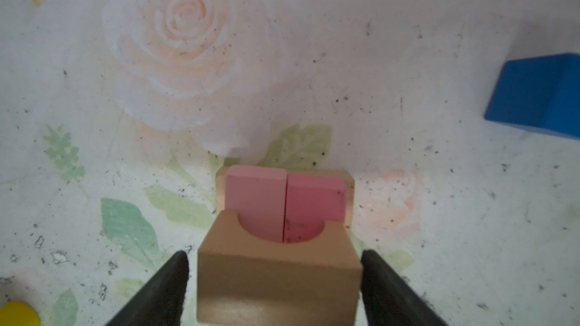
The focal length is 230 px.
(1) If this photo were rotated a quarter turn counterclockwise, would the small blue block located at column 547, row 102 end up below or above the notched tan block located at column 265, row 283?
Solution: above
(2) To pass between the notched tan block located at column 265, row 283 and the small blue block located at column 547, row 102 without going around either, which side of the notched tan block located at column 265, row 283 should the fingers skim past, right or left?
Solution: right
